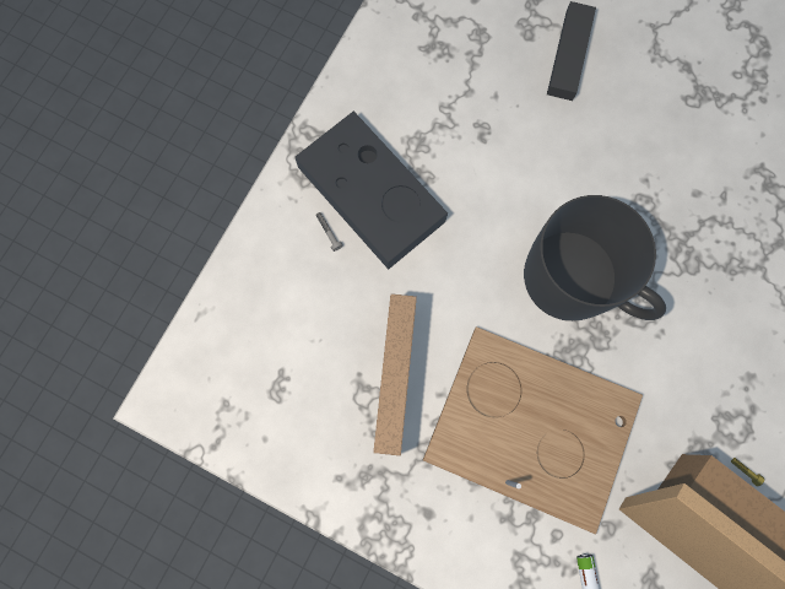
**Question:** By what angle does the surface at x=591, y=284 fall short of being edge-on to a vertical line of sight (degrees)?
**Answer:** 90 deg.

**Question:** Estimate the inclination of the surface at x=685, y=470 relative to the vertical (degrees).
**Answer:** 0 deg.

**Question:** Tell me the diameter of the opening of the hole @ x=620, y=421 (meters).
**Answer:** 0.010 meters.

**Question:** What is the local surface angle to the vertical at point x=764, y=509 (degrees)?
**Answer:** 90 deg.

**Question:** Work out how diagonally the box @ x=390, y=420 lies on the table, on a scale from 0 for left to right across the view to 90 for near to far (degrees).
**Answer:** 84 deg.

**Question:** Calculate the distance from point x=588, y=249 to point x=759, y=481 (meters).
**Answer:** 0.255 meters.

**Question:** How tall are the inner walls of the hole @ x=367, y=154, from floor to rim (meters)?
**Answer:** 0.013 meters.

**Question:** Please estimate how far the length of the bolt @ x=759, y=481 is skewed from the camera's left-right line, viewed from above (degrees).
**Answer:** 40 deg.

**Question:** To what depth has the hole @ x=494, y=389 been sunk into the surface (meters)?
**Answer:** 0.006 meters.

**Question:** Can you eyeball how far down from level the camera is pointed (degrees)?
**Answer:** 78 deg.

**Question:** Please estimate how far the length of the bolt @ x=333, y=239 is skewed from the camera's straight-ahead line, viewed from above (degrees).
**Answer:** 32 deg.

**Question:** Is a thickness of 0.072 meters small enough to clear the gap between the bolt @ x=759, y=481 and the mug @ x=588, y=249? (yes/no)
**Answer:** Yes.

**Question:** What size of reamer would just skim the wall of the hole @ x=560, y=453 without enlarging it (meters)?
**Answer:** 0.043 meters.

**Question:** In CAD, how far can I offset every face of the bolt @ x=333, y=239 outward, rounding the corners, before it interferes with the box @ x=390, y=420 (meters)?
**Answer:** 0.074 meters.

